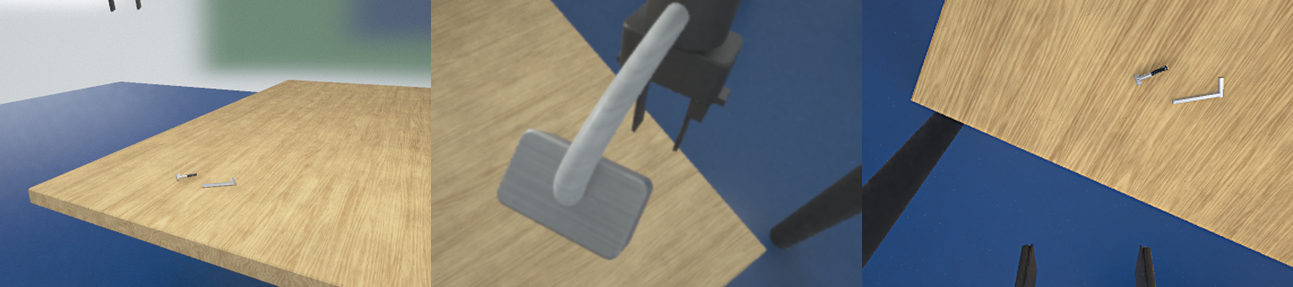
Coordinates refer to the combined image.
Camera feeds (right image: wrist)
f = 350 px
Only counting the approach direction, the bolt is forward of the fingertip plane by 11.1 inches.
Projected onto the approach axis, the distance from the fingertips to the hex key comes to 11.1 inches.
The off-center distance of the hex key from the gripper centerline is 5.3 inches to the right.
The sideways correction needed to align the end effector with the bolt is 2.6 inches to the right.
